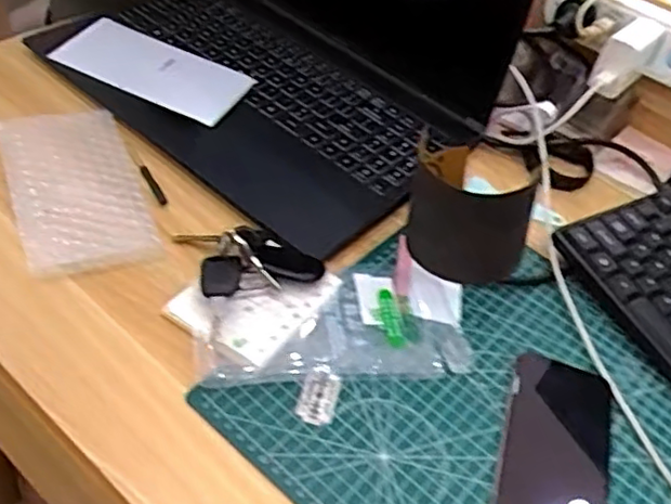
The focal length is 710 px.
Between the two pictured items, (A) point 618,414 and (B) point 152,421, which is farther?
(A) point 618,414

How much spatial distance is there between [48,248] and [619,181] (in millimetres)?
495

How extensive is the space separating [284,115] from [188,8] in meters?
0.185

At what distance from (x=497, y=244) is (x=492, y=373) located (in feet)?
0.343

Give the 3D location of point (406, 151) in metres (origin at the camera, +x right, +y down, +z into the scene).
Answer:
(0.060, -0.085, 0.604)

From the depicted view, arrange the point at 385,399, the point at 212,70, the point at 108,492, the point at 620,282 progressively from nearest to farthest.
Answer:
the point at 108,492
the point at 385,399
the point at 620,282
the point at 212,70

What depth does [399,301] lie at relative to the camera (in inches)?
20.02

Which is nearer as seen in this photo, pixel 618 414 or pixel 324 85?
pixel 618 414

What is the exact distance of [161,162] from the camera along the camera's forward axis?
0.584m

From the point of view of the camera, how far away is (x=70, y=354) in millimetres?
447

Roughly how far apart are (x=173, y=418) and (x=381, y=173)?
26.5cm

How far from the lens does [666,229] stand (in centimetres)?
57.7

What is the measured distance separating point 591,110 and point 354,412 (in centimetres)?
42.4

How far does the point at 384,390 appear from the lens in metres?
0.465

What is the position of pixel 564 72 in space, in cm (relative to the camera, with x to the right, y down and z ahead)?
(23.1, -18.1, 71.9)

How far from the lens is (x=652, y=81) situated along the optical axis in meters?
0.668

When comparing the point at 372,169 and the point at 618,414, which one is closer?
the point at 618,414

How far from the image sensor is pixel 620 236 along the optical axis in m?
0.566

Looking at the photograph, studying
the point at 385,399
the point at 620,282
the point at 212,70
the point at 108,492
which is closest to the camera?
the point at 108,492

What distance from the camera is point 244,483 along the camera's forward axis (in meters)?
0.409

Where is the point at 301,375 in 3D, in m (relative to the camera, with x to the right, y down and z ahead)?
(-0.022, 0.079, 0.456)

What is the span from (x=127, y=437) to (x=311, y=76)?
373mm

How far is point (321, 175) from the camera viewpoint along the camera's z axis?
0.580 m
